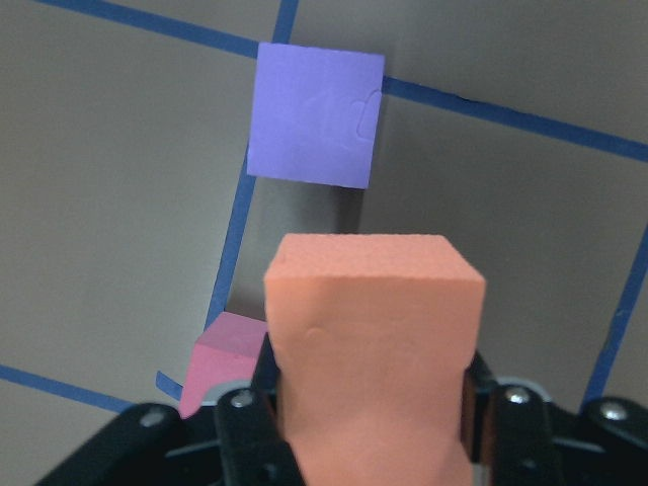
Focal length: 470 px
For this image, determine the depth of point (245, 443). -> 0.090 metres.
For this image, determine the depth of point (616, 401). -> 0.106 metres.
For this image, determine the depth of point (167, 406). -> 0.109 metres.
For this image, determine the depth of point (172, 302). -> 0.294 metres.
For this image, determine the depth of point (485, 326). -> 0.290 metres.
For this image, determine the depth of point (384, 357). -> 0.124 metres.
